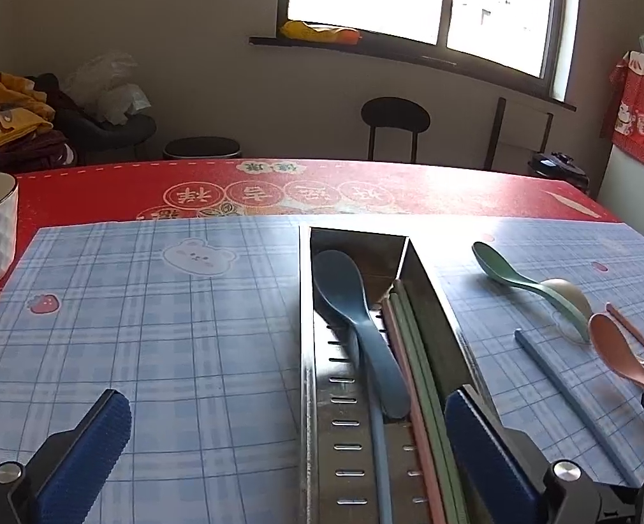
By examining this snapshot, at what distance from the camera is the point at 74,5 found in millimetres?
827

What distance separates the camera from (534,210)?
56.7 cm

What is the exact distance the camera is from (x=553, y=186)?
2.423 feet

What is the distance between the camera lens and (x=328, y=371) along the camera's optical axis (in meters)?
0.233

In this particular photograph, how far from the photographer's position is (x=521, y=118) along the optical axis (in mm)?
1517

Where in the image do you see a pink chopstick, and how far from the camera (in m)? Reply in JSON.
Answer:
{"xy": [428, 466], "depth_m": 0.177}

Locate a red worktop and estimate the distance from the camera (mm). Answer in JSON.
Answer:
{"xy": [224, 186], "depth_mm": 473}

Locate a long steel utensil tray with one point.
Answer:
(321, 491)

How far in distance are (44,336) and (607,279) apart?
22.95 inches

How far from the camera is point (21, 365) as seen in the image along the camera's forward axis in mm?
189

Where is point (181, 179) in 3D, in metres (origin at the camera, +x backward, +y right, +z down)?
(-0.478, -0.180, -0.108)

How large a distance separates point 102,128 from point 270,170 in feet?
1.902

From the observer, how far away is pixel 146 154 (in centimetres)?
114.2

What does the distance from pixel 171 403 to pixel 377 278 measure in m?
0.195

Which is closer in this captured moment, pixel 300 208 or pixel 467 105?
pixel 300 208

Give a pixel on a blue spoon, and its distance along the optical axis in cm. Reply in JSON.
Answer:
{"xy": [352, 318], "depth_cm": 26.1}

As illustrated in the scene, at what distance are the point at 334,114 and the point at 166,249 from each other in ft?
3.581

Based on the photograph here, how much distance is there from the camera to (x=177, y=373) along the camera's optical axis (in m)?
0.213

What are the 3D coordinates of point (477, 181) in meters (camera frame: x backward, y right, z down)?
(-0.644, 0.275, -0.141)

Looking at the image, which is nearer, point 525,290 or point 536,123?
point 525,290

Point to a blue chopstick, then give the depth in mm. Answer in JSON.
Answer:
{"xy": [381, 498], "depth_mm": 161}

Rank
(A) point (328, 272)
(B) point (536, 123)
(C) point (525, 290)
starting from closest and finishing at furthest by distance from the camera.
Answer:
(A) point (328, 272), (C) point (525, 290), (B) point (536, 123)

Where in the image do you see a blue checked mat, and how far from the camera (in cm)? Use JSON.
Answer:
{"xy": [174, 364], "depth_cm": 21.9}
